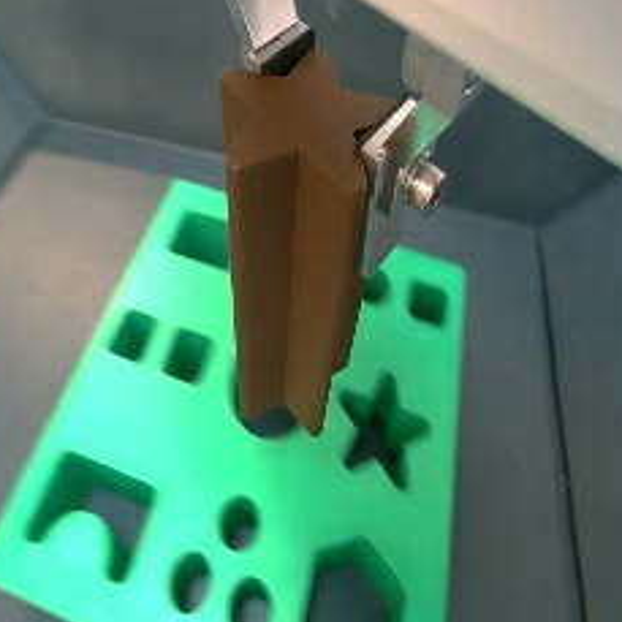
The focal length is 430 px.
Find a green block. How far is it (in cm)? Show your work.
Position in the image: (232, 520)
Opposite edges: (69, 387), (453, 505)
Apparent size = √((453 − 69)² + (505 − 387)²) = 402 px
Physical size ≈ 22.7 cm
Distance from the camera = focal length × physical size ÷ apparent size = 430 × 22.7 ÷ 402 = 24.3 cm
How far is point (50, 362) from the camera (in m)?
0.312
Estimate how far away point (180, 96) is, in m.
0.407
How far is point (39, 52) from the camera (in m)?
0.417
